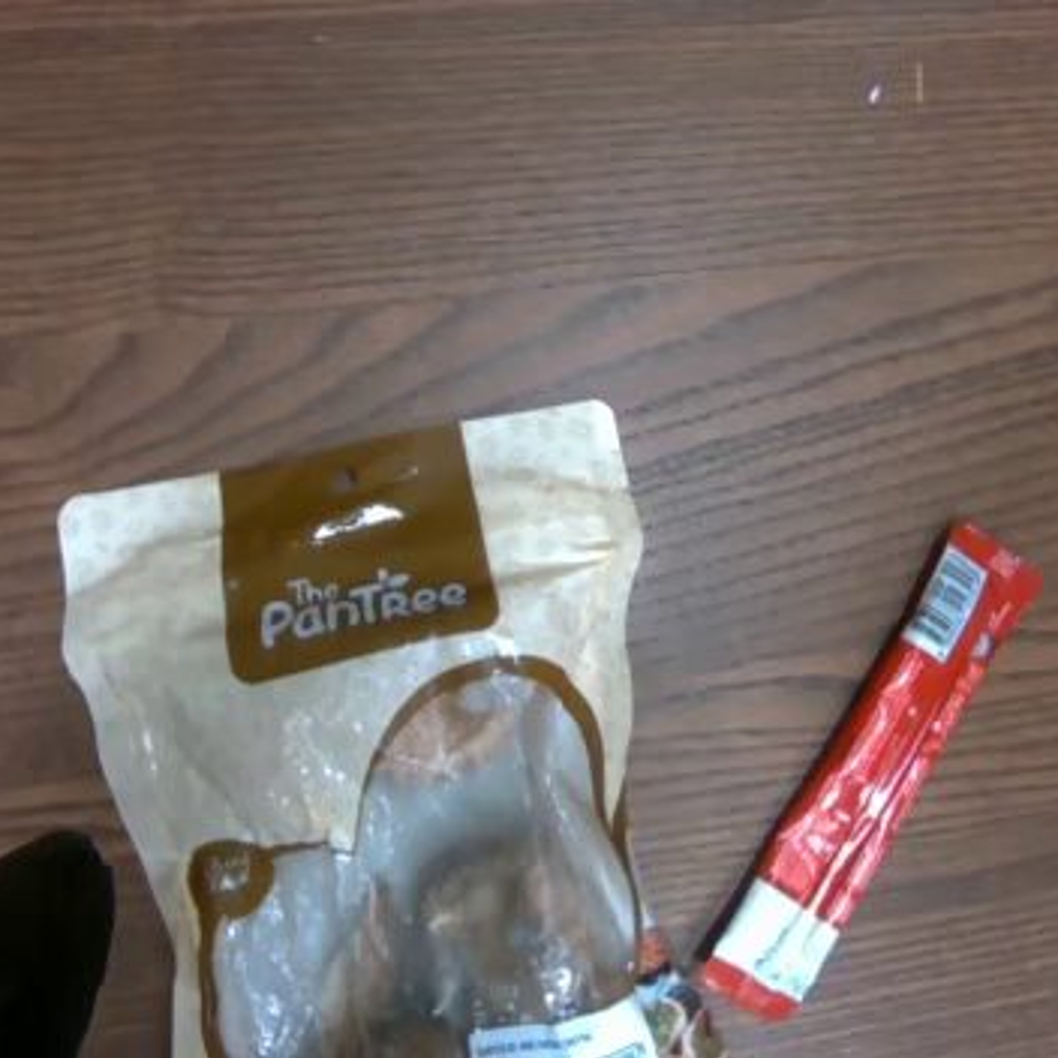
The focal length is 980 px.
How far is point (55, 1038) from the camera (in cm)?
8.7
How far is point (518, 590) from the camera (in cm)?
26.5
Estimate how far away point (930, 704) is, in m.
0.292
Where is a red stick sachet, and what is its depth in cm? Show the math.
Location: (834, 837)
Edges: (739, 1002), (999, 548)
Apparent size = sqrt((999 - 739)^2 + (1002 - 548)^2) = 523 px
Real size: about 15.6 cm
Depth = focal length * real size / apparent size = 980 * 15.6 / 523 = 29.2 cm
